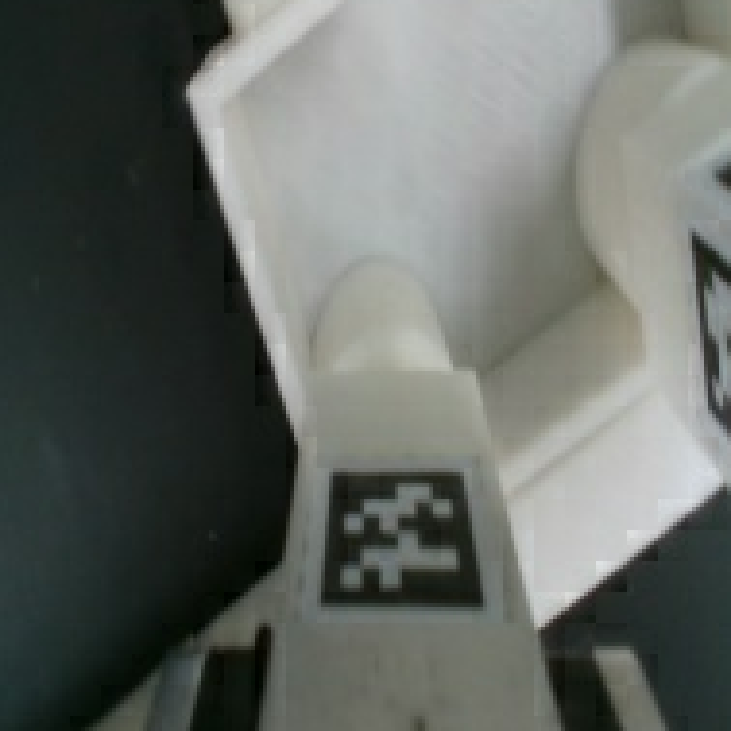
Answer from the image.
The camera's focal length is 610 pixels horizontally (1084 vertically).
closer: pixel column 566, row 640 or pixel column 558, row 25 = Pixel column 558, row 25
real distance pixel column 114, row 493 to pixel column 137, row 500 = 6 millimetres
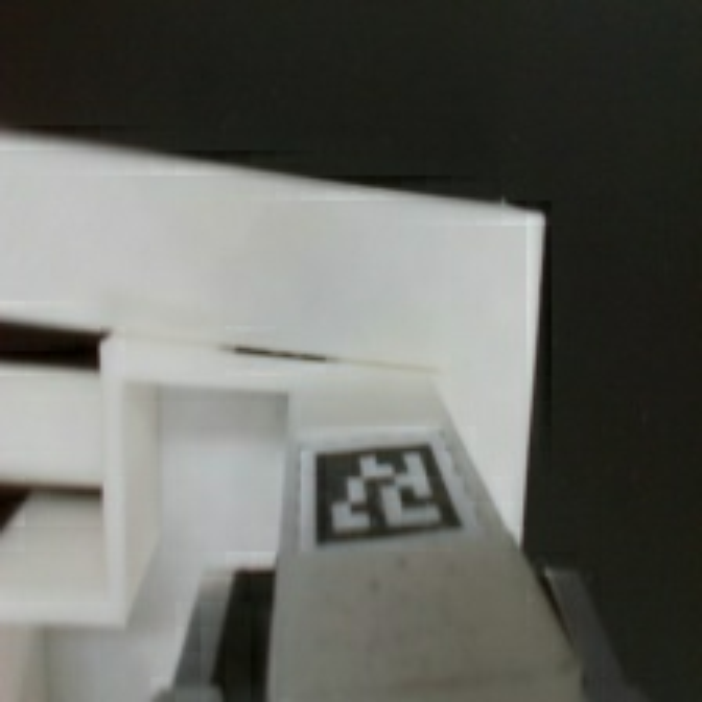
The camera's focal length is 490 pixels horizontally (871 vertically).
real distance pixel column 302, row 440 to pixel column 593, row 155 = 94 millimetres
